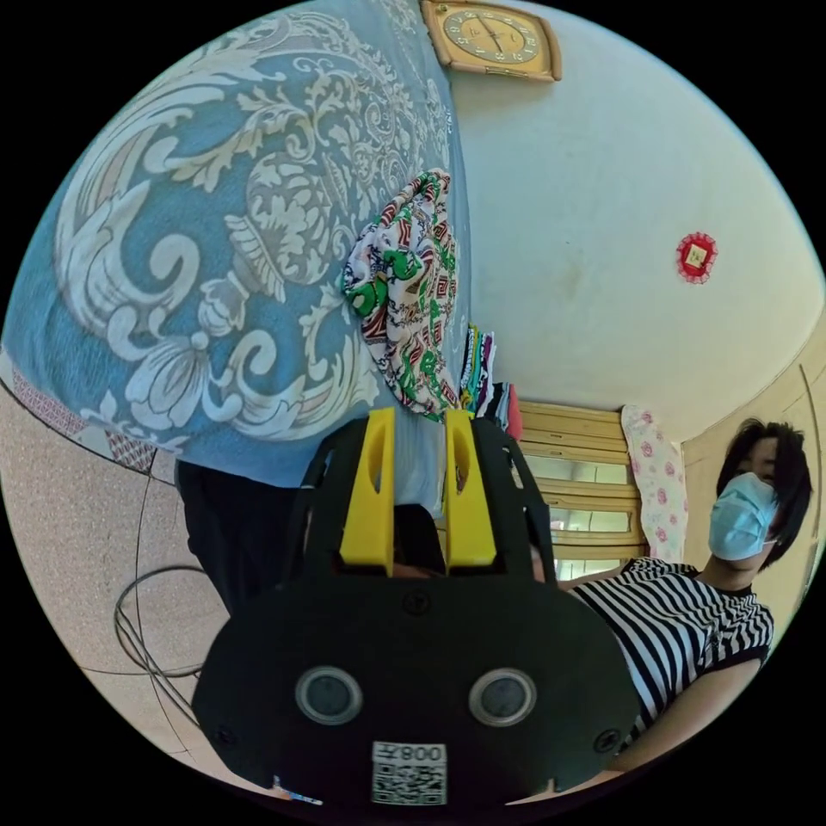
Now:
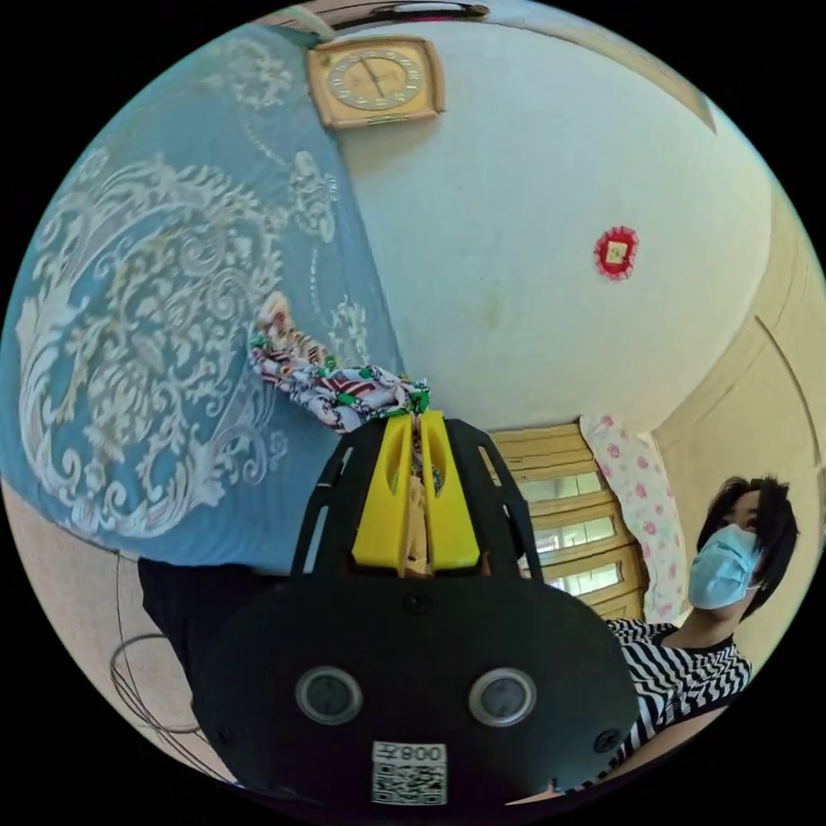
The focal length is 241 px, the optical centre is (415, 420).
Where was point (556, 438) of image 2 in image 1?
[597, 422]
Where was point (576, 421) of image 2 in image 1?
[618, 410]
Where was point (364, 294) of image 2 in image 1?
[460, 230]
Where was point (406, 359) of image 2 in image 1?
[475, 310]
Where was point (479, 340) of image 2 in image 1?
[552, 305]
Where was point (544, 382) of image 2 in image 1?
[601, 363]
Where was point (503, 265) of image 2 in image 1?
[594, 238]
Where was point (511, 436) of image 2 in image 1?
[557, 410]
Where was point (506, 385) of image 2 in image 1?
[564, 357]
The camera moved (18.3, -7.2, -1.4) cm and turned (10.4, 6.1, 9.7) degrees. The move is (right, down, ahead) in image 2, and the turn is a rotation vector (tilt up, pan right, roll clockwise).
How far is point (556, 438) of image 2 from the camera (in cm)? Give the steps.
In image 1: (597, 422)
Lens distortion: too large to triangulate
Depth ≈ 224.7 cm
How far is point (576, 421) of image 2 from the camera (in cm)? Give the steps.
In image 1: (618, 410)
Lens distortion: too large to triangulate
Depth ≈ 229.5 cm
